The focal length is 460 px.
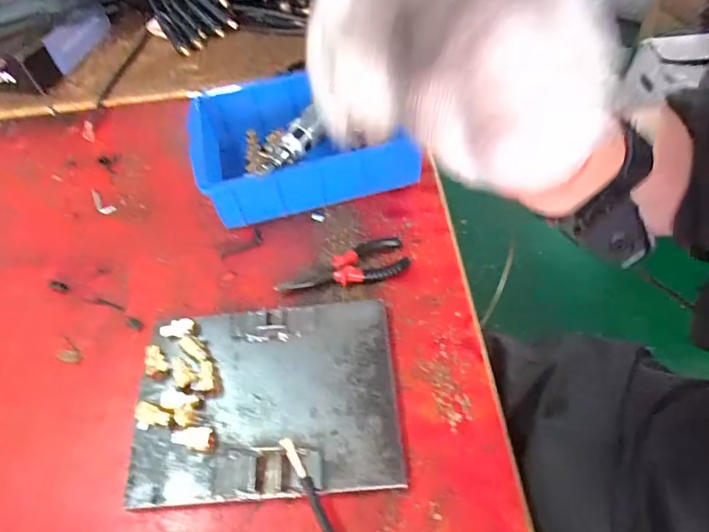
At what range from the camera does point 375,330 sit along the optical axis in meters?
0.491

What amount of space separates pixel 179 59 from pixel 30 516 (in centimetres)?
74.0

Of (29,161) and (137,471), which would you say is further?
(29,161)

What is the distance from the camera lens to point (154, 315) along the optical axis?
0.542 m

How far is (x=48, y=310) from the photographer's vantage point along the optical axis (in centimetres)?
55.3

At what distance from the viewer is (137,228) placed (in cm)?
62.9

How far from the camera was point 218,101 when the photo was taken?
26.51 inches

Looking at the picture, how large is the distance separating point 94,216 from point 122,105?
25.9 cm

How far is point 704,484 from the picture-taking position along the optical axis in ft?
1.096

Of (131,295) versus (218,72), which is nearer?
(131,295)

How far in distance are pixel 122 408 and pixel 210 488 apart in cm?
13.9

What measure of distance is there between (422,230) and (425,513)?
1.055 ft

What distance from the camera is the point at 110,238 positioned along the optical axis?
0.620 metres

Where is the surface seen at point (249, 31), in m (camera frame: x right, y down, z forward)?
(-0.204, -0.457, 0.899)

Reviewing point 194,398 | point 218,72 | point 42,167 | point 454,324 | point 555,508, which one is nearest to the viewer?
point 555,508

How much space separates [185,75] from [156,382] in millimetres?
588

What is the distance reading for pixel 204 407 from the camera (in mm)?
456

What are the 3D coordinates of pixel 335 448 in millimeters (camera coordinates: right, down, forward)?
(-18, 168, 427)

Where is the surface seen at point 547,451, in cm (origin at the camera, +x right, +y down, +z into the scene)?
(18.3, 17.5, 43.7)

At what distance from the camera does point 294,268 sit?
575 millimetres

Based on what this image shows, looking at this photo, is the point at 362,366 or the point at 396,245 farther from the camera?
the point at 396,245

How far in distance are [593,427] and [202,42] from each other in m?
0.892

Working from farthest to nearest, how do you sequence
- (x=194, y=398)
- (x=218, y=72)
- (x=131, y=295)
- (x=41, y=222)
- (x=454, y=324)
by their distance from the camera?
(x=218, y=72) → (x=41, y=222) → (x=131, y=295) → (x=454, y=324) → (x=194, y=398)
